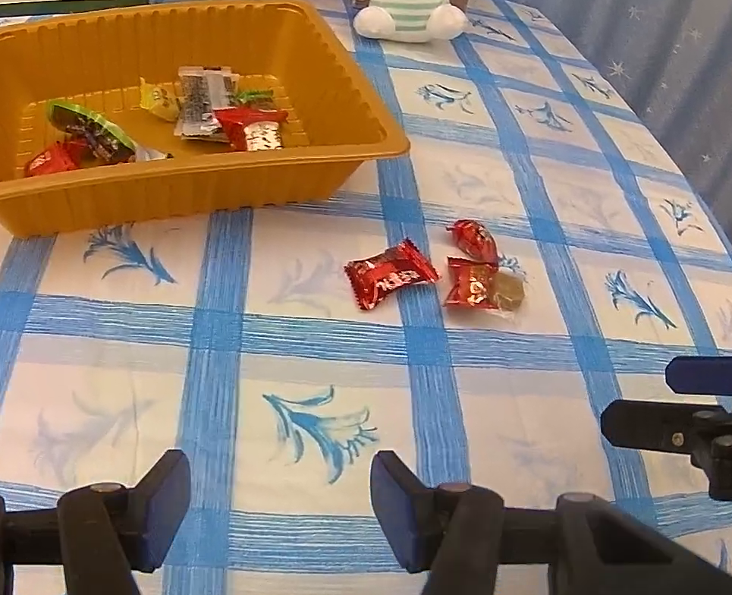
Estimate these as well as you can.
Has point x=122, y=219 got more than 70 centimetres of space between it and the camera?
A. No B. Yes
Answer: A.
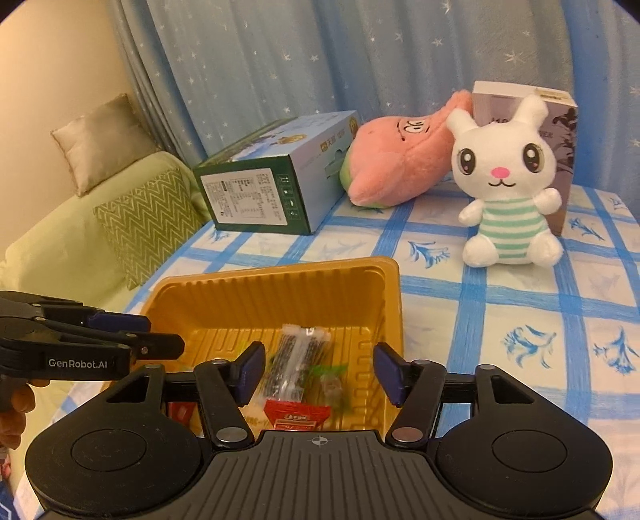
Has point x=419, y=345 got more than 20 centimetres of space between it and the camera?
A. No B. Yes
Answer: B.
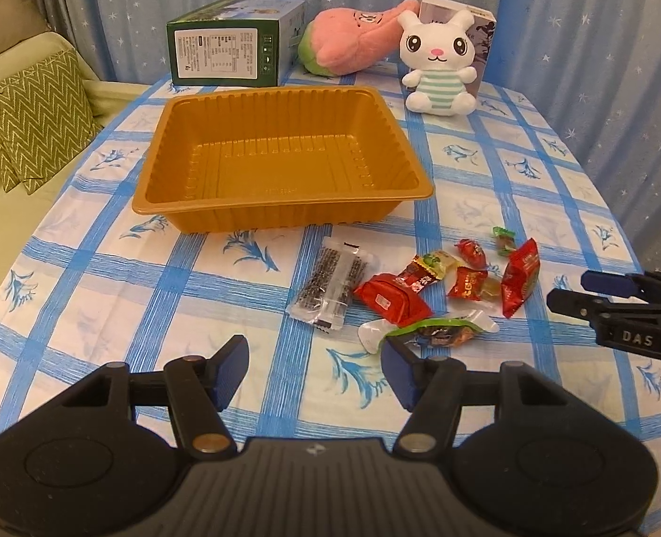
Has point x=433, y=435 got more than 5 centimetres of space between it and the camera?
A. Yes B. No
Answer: A.
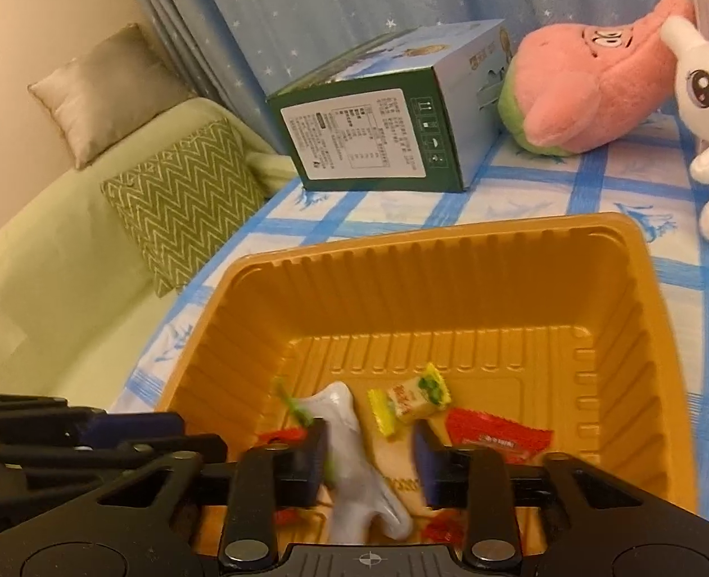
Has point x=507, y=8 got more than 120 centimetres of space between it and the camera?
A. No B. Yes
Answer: A.
